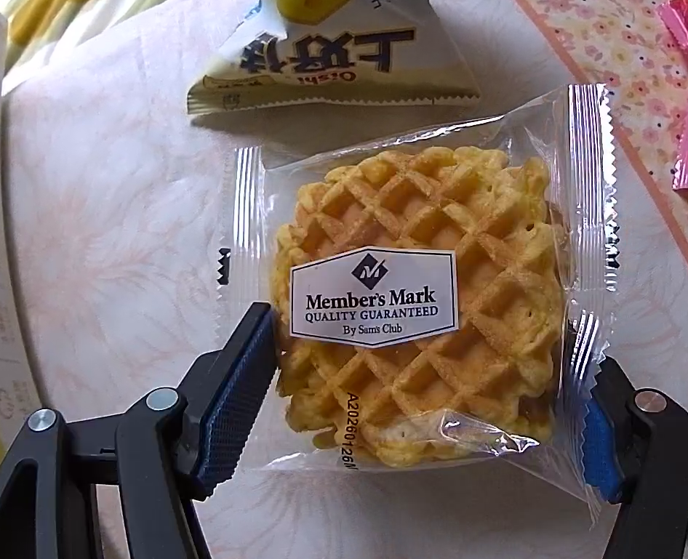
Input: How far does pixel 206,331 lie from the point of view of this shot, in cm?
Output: 15.1 centimetres.
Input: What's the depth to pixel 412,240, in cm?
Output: 9.5 centimetres.
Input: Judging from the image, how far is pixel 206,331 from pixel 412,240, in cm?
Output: 8.9 centimetres.
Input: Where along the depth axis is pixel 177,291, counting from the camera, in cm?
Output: 15.5 centimetres.
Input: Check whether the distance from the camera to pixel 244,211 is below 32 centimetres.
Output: Yep.
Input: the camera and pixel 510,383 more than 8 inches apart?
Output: Nope.
